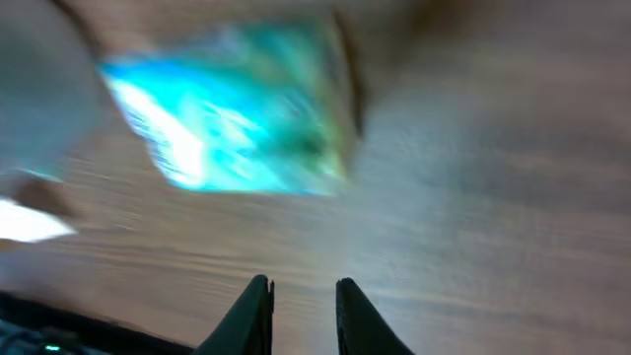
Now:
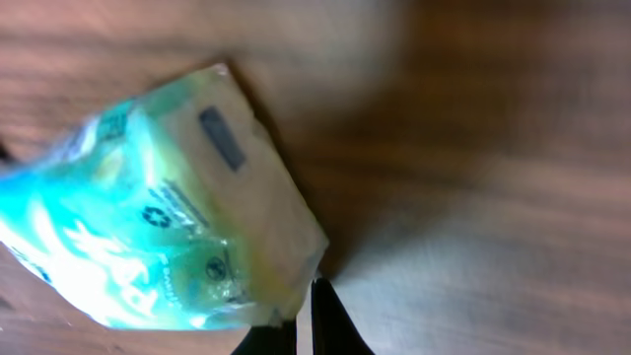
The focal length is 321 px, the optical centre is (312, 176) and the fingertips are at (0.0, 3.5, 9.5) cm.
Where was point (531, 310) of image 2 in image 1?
[507, 169]
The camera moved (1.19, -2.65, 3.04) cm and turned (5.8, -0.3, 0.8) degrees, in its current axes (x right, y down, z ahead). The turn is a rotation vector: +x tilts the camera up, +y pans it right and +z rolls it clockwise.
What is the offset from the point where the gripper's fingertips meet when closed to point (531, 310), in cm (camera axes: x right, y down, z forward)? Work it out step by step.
In image 1: (507, 169)
Lens distortion: small
Corrected for the turn = (507, 169) rotated by (-5.8, 0.3, -0.8) degrees = (510, 199)
Shift in y = 199 - 310 = -111 px
Pixels from centre = 199 - 176 = 23 px
Depth = (focal length × move down - pixels from centre × move ahead) / shift = (321 × (-2.65) - 23 × 3.04) / (-111) = (-850.65 - 69.92) / (-111) = -920.57 / (-111) = 8.3 cm
Right of the camera = (x - centre x) × depth / focal length = (531 - 312) × 8.3 / 321 = 5.7 cm
Down from the camera = (y - centre y) × depth / focal length = (310 - 176) × 8.3 / 321 = 3.5 cm
From the fingertips = (right, down, depth) - fingertips = (5.7, 3.5, 8.3) - (0.0, 3.5, 9.5) = (5.7, 0.0, -1.2) cm
If I closed now, would that point be between the fingertips? no
